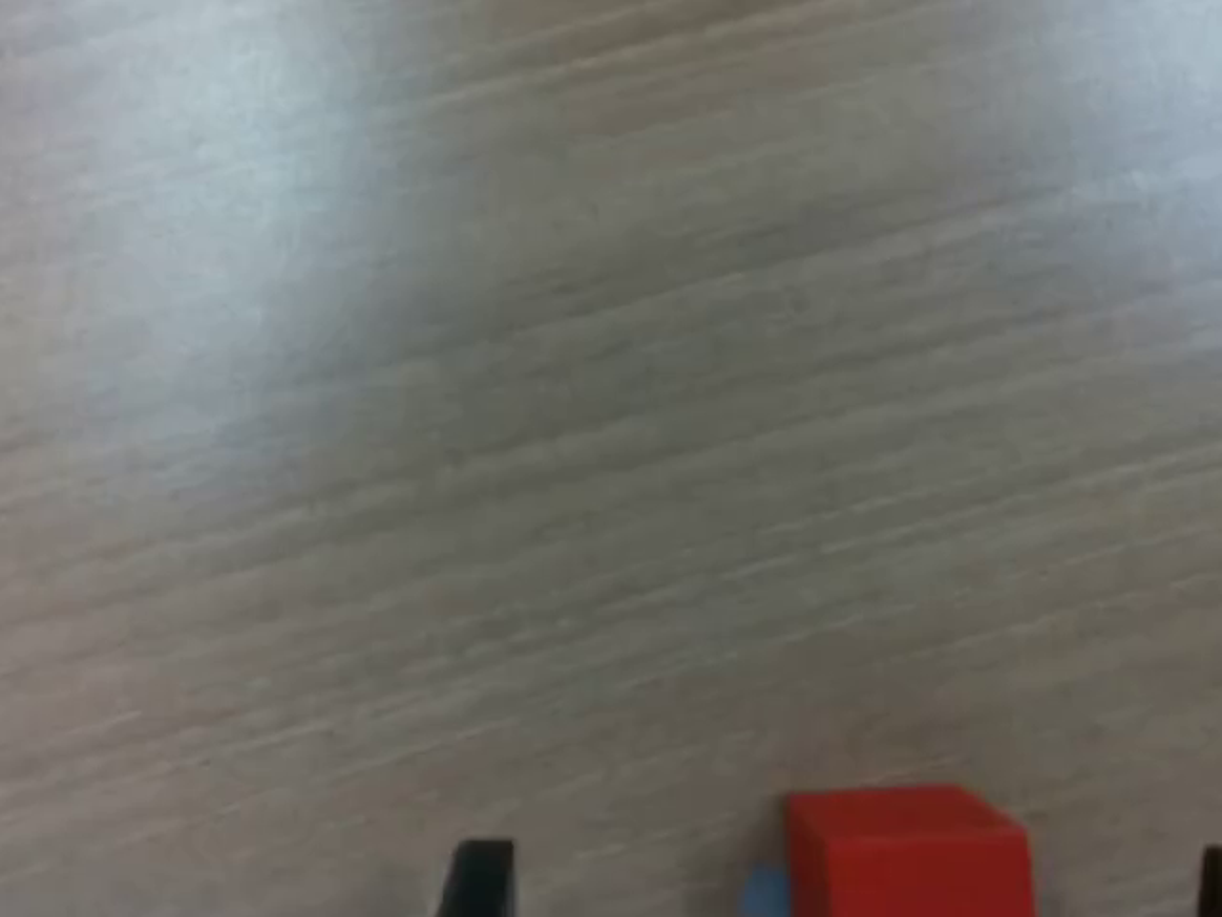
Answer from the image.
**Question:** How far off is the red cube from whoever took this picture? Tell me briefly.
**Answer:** It's roughly 144 millimetres from the lens.

